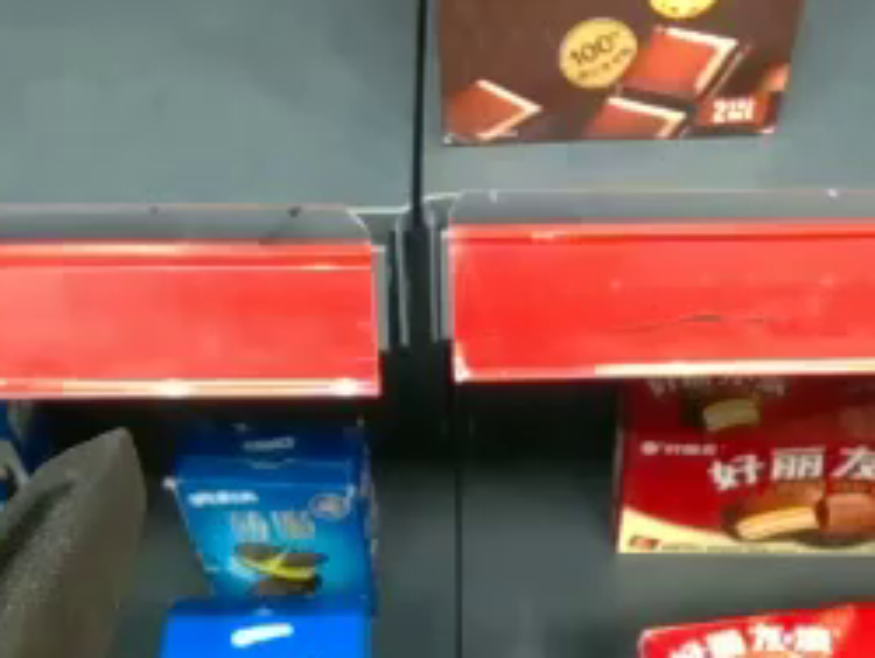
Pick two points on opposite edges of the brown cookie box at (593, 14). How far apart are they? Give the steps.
Actual size ~ 9.7 cm
Endpoints: (435, 14), (803, 14)
Size in the image = 803 - 435 = 368 px
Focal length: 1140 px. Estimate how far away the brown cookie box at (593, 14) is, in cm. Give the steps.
Depth = focal length * actual size / size in the image = 1140 * 9.7 / 368 = 30.0 cm
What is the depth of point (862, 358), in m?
0.328
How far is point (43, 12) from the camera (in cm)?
34.7
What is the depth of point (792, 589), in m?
0.710
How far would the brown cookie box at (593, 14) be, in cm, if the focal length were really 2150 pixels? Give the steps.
Depth = focal length * actual size / size in the image = 2150 * 9.7 / 368 = 56.7 cm
